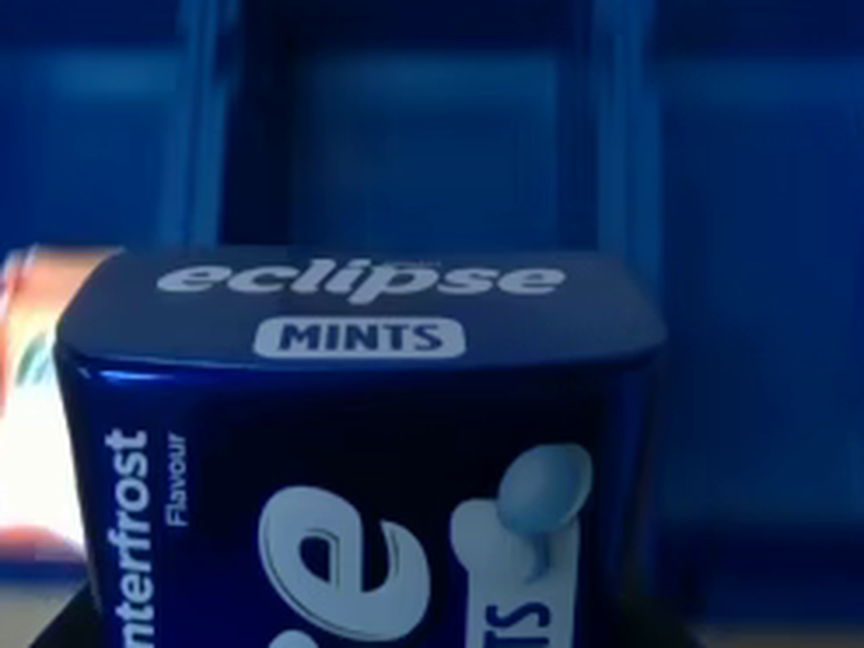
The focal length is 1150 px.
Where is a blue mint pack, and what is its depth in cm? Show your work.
Pixel: (355, 415)
Opposite edges: (89, 548), (620, 548)
Apparent span = 620 − 89 = 531 px
True span ≈ 2.9 cm
Depth = focal length × true span ÷ apparent span = 1150 × 2.9 ÷ 531 = 6.3 cm
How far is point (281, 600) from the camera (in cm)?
6.3
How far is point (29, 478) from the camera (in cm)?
29.2
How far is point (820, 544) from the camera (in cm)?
30.4
